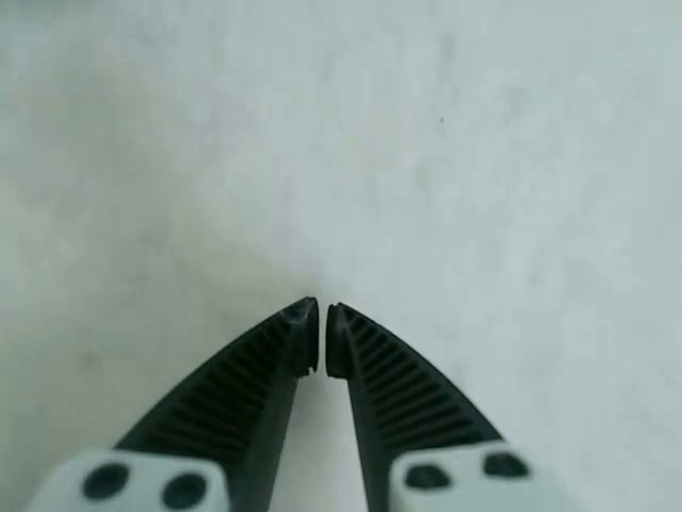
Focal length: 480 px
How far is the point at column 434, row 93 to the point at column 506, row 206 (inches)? roughly 1.5 inches
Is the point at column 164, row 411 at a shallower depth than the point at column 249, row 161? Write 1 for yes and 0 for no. 1
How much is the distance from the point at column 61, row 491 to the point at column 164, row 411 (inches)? About 0.9 inches apart.
